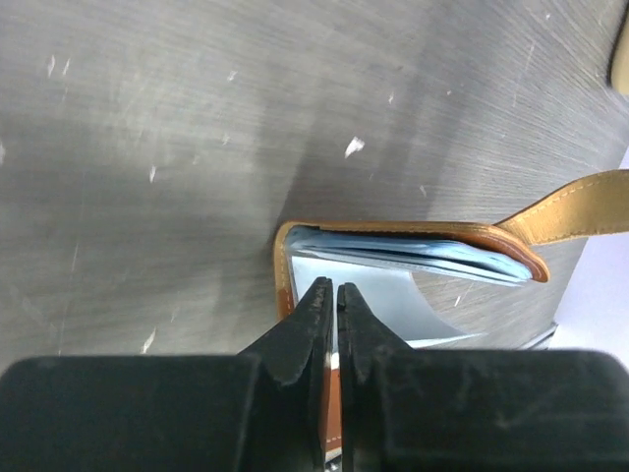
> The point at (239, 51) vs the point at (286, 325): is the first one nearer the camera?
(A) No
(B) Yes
A
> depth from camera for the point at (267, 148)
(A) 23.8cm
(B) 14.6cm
B
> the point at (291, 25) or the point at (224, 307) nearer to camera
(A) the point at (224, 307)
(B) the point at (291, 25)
B
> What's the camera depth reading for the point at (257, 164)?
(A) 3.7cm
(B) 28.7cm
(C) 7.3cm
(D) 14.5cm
D
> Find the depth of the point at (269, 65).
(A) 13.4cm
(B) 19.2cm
A
